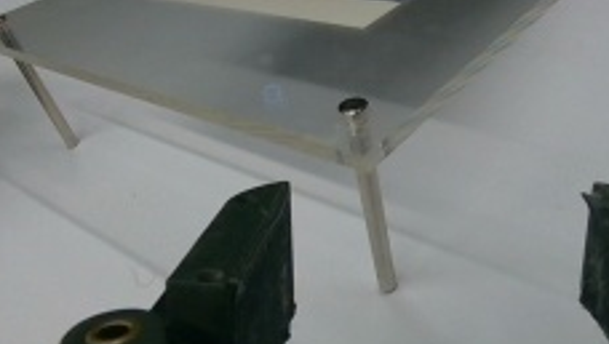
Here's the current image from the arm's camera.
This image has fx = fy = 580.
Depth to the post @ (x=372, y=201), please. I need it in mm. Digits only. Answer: 164
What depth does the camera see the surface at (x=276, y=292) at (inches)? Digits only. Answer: 3.4
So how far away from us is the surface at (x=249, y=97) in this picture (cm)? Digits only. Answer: 17.3
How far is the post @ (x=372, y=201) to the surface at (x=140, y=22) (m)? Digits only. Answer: 0.142
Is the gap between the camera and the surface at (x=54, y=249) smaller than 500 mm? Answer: yep
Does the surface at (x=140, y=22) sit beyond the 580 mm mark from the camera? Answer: nope
